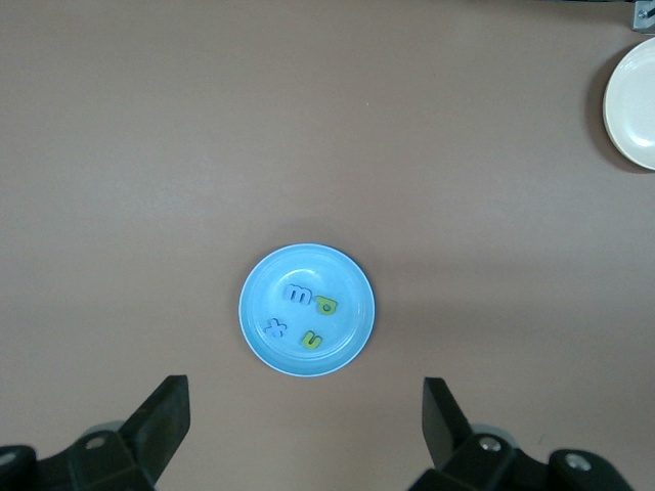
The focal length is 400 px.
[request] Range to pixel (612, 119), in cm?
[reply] 59.8 centimeters.
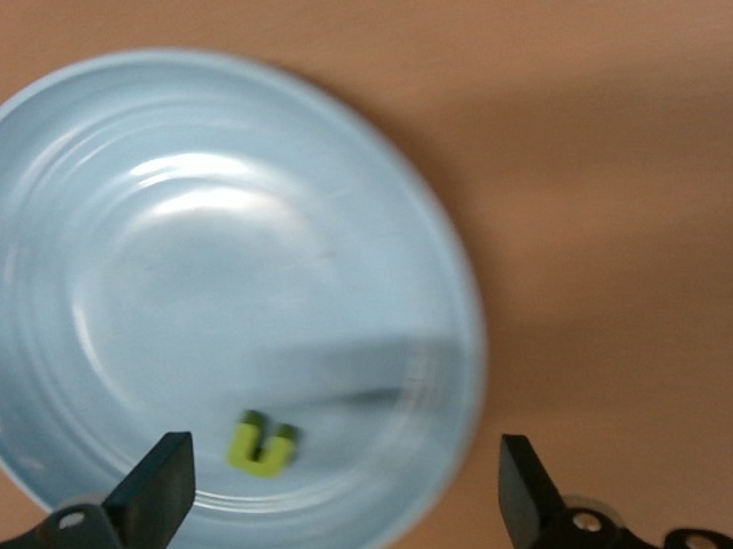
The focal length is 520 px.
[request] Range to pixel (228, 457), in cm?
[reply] 20.7 centimeters.
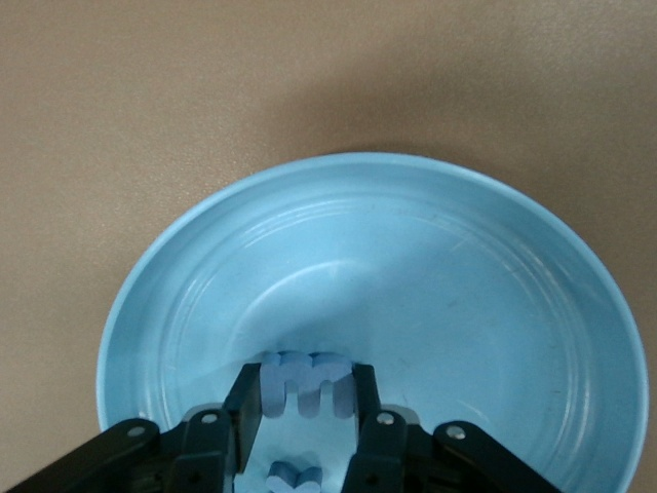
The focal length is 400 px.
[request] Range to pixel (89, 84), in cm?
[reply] 14.7 centimeters.
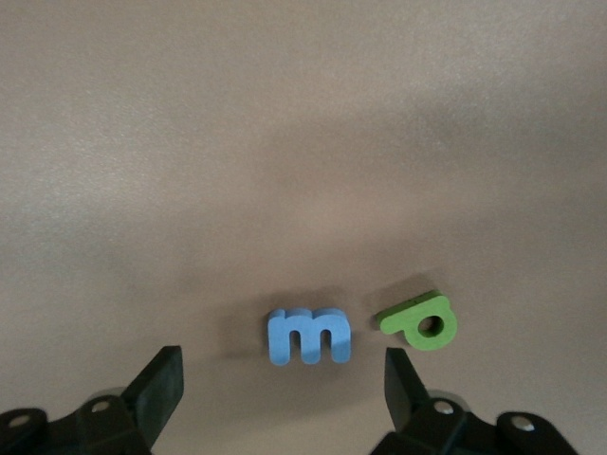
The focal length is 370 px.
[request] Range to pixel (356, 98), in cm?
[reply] 14.9 centimeters.
